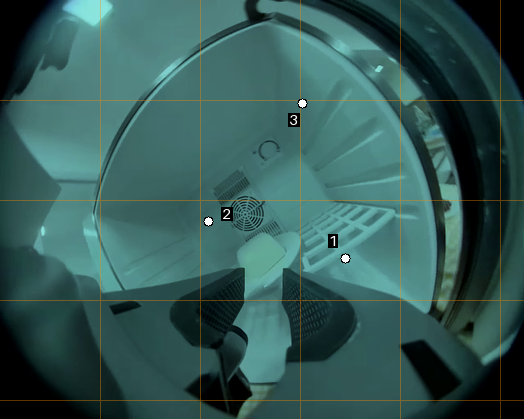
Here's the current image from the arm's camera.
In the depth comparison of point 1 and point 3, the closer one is point 3.
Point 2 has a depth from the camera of 12 inches.
